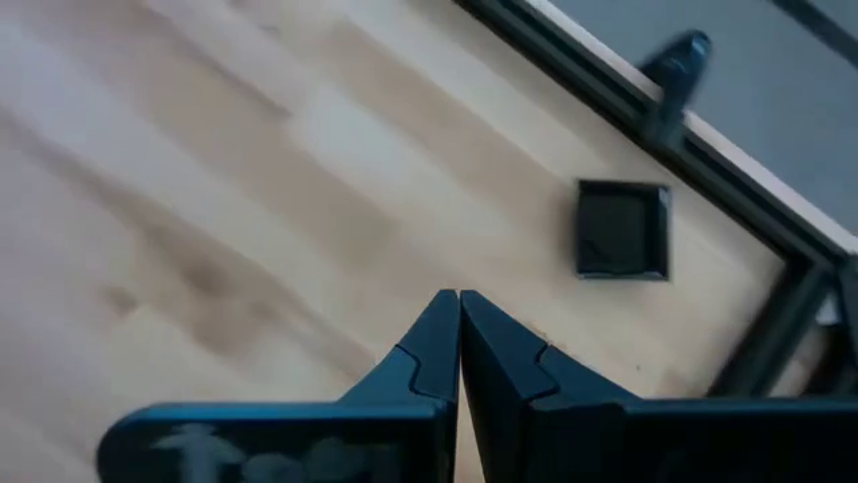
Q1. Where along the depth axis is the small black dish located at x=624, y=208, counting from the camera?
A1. Somewhere near 28.3 centimetres.

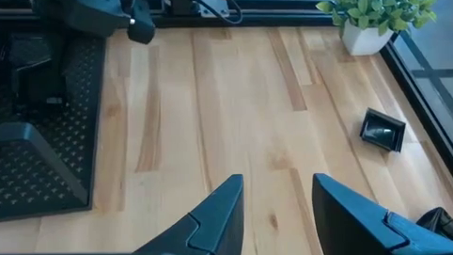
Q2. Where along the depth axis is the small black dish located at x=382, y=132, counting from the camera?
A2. Somewhere near 45.8 centimetres.

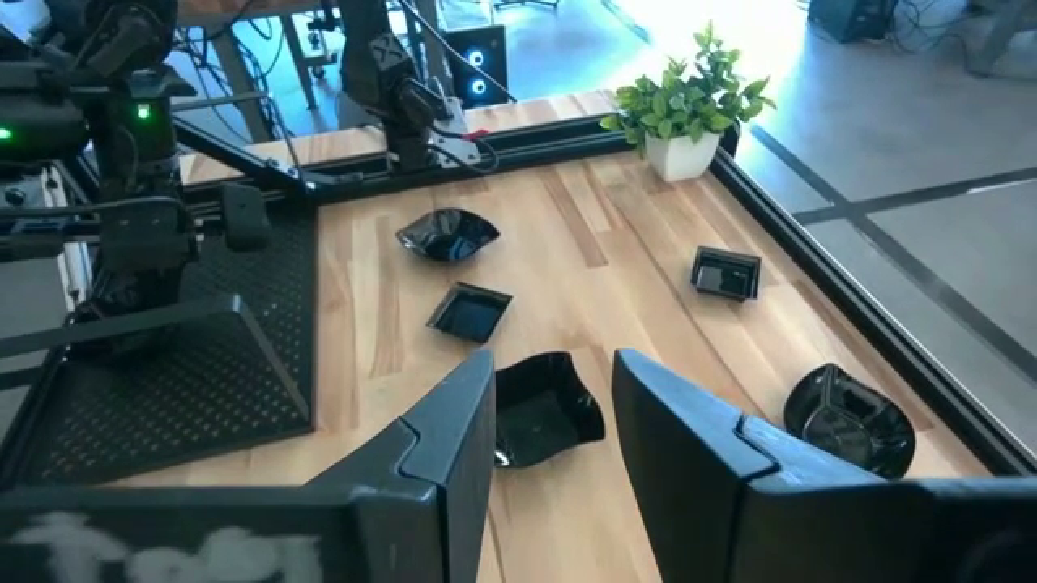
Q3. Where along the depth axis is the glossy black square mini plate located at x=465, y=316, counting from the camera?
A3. Somewhere near 49.9 centimetres.

